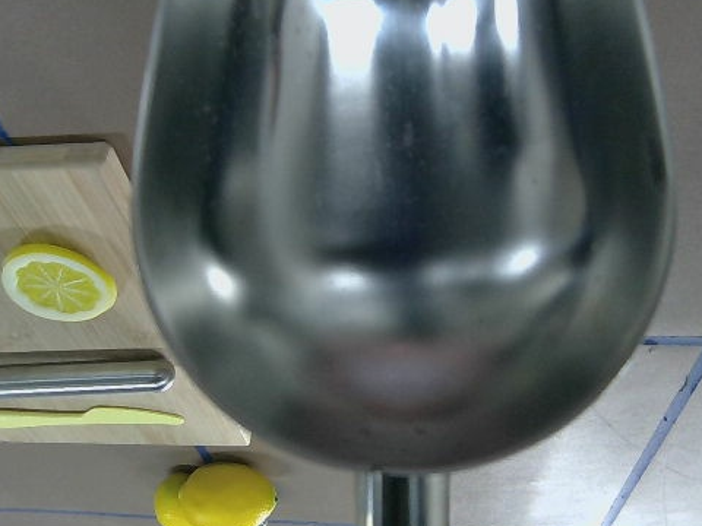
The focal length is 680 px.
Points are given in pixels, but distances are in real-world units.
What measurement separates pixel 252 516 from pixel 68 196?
394 mm

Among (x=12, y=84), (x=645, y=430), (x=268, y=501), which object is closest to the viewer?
(x=12, y=84)

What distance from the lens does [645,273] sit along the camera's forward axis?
0.11 m

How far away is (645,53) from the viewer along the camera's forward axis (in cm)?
11.7

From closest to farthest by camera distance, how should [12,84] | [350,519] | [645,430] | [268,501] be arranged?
[12,84], [645,430], [268,501], [350,519]

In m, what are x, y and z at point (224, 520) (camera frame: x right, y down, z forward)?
(-0.116, 0.237, 0.620)

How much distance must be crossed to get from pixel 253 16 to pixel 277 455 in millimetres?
571

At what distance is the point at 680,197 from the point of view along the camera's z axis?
1.112ft

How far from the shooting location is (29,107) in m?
0.32

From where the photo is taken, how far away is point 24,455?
679 millimetres

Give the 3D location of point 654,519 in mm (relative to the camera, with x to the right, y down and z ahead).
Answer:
(309, 262, 693)

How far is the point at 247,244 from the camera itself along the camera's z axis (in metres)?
0.10

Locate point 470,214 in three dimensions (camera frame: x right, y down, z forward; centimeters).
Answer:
(1.7, -0.7, 9.6)

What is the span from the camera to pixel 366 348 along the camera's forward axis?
0.310ft

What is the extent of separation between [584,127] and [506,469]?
0.57 meters

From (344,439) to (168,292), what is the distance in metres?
0.04

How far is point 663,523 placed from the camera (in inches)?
27.67

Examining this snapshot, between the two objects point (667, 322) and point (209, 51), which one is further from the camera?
point (667, 322)

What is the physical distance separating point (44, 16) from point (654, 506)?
2.186ft

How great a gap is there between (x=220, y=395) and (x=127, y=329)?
1.180ft

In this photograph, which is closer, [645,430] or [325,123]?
[325,123]

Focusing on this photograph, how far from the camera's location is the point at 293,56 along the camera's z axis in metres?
0.10

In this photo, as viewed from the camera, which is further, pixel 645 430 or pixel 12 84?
pixel 645 430
